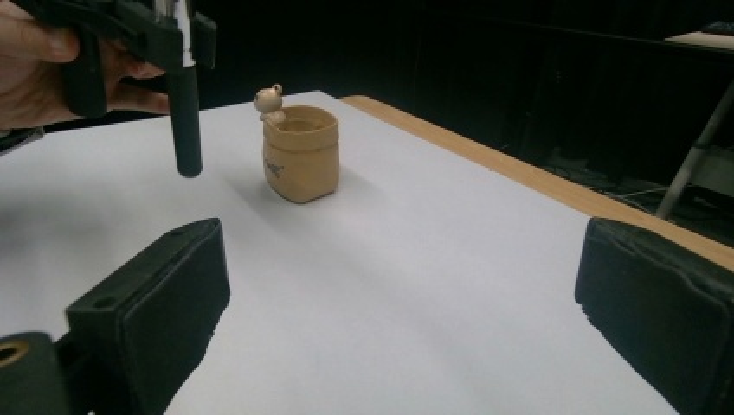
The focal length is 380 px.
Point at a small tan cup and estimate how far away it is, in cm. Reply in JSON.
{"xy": [300, 154], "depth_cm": 35.2}
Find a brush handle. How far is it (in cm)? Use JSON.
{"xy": [184, 121], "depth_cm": 23.2}
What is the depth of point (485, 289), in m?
0.291
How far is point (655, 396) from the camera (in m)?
0.220
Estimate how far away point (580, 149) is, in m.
1.908
